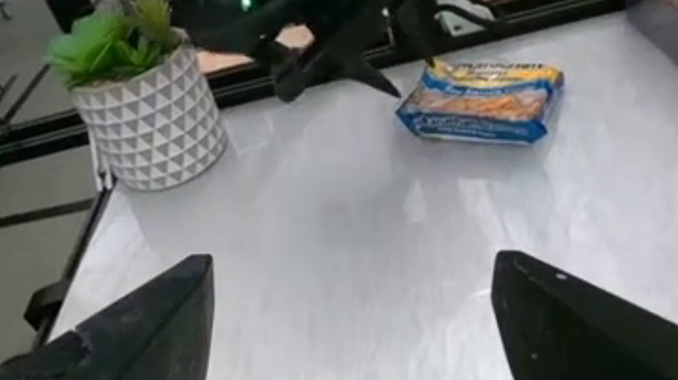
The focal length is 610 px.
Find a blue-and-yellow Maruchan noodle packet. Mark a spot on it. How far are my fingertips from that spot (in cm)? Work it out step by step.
Where the fingertips would meet: pixel (351, 275), depth ≈ 10.9 cm
Blue-and-yellow Maruchan noodle packet: pixel (483, 100), depth ≈ 53.1 cm
Forward = object depth - fingertip depth = 53.1 - 10.9 = 42.2 cm
Right of the fingertips ≈ 15.6 cm
Down from the fingertips ≈ -8.1 cm
Total distance = sqrt(forward^2 + right^2 + down^2) = sqrt(42.2^2 + 15.6^2 + (-8.1)^2) = 45.7 cm
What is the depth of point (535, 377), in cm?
9.0
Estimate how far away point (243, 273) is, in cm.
49.0
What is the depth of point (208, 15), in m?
0.417
